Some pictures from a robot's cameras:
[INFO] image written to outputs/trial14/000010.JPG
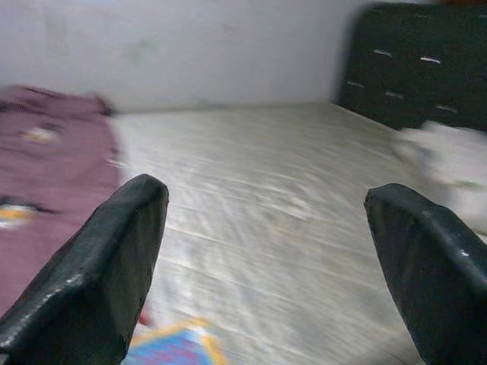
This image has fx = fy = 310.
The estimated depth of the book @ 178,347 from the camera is 46cm.
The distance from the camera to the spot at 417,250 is 7cm.
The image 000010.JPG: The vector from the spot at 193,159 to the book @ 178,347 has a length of 63cm.
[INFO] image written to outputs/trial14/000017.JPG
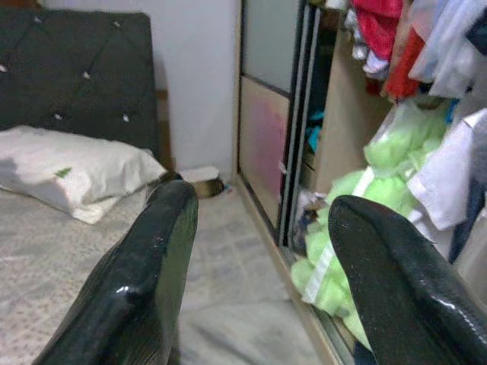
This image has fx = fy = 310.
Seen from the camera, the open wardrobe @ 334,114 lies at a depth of 102cm.
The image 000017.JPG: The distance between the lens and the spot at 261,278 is 118cm.
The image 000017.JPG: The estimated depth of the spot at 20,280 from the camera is 64cm.
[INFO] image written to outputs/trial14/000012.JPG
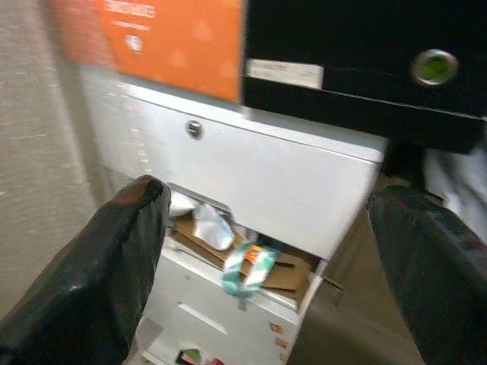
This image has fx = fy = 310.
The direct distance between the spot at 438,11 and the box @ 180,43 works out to 22cm.
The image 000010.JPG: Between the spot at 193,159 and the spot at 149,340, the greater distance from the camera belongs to the spot at 193,159.
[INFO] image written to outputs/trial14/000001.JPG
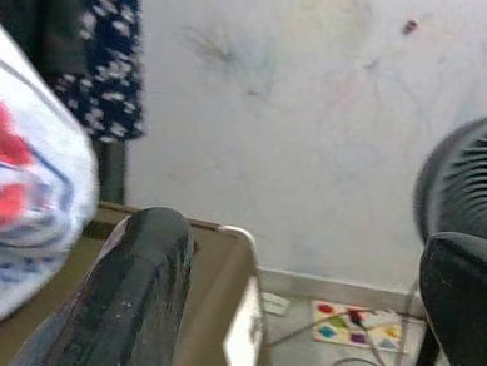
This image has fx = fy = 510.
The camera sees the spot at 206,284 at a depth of 34cm.
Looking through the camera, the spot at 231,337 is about 34cm away.
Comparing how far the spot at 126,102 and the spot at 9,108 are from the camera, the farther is the spot at 126,102.
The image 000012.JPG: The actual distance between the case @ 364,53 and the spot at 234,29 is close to 11cm.
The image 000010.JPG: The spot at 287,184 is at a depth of 92cm.
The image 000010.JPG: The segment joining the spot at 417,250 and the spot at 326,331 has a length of 51cm.
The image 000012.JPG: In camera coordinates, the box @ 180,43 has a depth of 30cm.
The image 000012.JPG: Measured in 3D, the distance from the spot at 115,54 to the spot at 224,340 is 52cm.
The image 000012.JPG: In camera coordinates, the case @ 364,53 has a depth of 23cm.
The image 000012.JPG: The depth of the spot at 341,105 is 26cm.
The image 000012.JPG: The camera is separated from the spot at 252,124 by 32cm.
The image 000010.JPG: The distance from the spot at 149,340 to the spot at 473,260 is 50cm.
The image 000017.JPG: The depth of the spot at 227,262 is 124cm.
